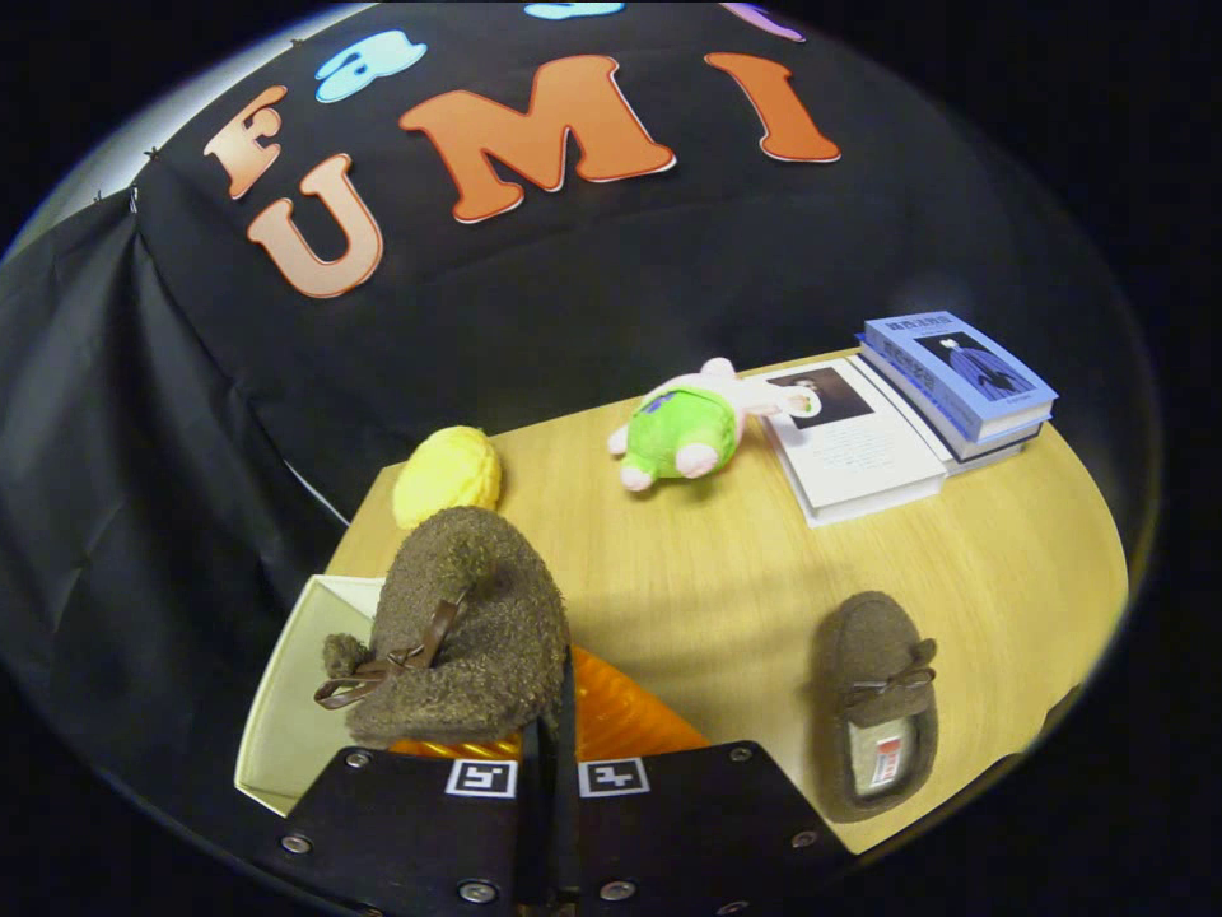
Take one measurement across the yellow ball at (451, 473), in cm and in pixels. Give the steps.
Physical span ≈ 14.9 cm
Opposite edges: (392, 489), (499, 461)
Apparent span = sqrt((499 - 392)^2 + (489 - 461)^2) = 111 px
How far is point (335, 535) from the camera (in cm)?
101.8
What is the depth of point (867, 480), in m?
0.315
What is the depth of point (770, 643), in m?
0.279
